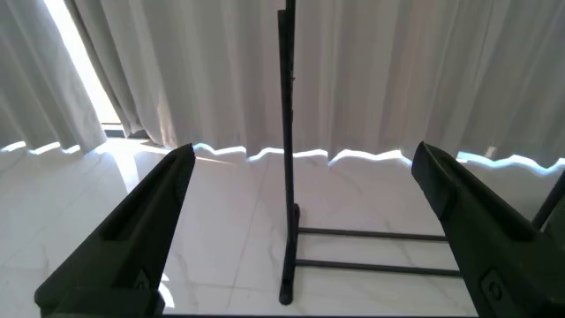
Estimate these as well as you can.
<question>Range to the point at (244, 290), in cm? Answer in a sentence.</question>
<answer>In camera coordinates, the point at (244, 290) has a depth of 86.3 cm.</answer>
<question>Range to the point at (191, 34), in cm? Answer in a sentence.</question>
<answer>In camera coordinates, the point at (191, 34) has a depth of 124.1 cm.</answer>
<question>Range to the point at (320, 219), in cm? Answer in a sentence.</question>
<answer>In camera coordinates, the point at (320, 219) has a depth of 111.5 cm.</answer>
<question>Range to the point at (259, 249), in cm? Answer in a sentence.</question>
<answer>In camera coordinates, the point at (259, 249) has a depth of 99.4 cm.</answer>
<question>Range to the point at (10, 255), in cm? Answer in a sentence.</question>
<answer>In camera coordinates, the point at (10, 255) has a depth of 98.2 cm.</answer>
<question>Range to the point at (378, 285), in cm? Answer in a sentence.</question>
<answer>In camera coordinates, the point at (378, 285) has a depth of 86.8 cm.</answer>
